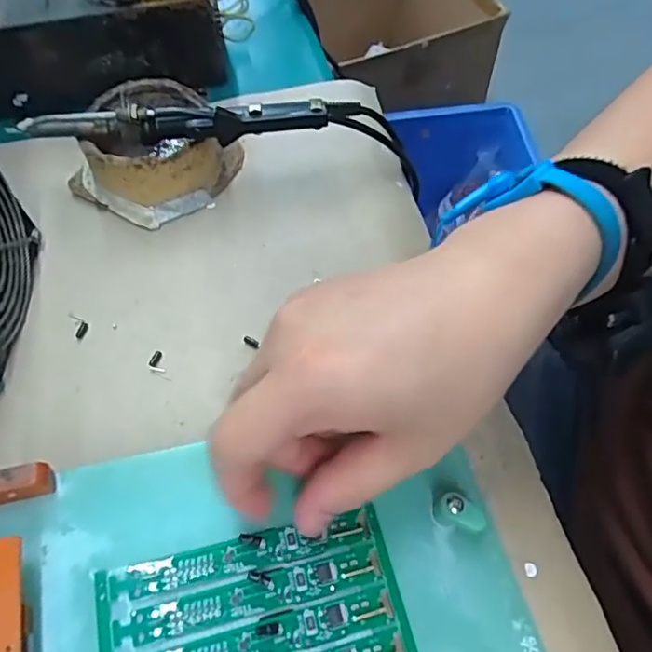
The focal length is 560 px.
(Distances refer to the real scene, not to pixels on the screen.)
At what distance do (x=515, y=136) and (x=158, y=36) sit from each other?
2.935 ft

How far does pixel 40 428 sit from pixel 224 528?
120mm

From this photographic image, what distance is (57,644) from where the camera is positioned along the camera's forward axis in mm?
214

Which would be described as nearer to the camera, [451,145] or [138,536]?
[138,536]

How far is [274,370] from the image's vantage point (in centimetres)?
20.5

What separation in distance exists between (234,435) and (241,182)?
229 mm

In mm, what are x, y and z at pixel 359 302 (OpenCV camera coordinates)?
(13, -9, 211)

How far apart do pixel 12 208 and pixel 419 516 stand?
28.7cm

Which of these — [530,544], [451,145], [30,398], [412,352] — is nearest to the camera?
[412,352]

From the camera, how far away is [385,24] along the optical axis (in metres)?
1.477

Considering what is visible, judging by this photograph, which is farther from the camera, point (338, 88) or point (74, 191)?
point (338, 88)

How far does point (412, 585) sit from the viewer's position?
0.246 m

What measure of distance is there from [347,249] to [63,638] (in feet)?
0.795

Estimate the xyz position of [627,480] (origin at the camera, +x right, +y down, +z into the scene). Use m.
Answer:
(0.178, 0.091, 0.333)

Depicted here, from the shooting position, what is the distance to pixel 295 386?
0.197 m

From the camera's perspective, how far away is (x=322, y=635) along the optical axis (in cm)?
22.9

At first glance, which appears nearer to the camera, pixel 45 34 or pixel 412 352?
pixel 412 352

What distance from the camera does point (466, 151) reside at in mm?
1157

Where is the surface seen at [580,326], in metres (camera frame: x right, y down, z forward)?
(0.128, 0.000, 0.284)

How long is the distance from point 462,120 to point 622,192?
92.7cm

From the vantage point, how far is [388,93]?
108.3 cm

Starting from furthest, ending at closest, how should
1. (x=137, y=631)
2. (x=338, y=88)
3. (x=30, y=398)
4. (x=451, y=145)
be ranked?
(x=451, y=145)
(x=338, y=88)
(x=30, y=398)
(x=137, y=631)

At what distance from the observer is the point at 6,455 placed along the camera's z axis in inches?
11.27
